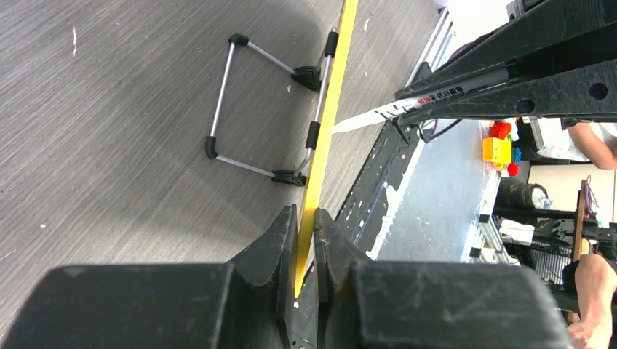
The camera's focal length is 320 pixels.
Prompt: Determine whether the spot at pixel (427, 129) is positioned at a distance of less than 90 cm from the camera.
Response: Yes.

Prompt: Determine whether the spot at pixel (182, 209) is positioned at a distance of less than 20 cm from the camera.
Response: No.

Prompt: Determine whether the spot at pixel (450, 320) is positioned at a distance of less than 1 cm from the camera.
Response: No.

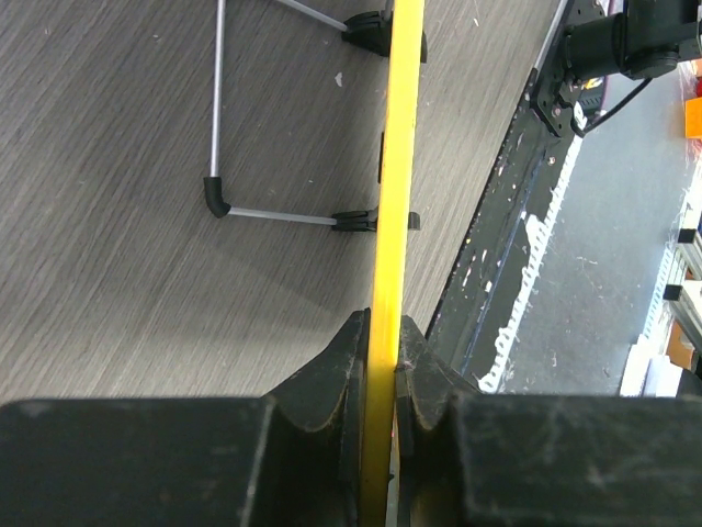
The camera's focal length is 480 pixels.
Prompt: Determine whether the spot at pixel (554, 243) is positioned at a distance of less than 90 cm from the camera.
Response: Yes.

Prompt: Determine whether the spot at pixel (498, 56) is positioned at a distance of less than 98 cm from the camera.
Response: Yes.

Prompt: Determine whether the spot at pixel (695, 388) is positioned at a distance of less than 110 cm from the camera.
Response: Yes.

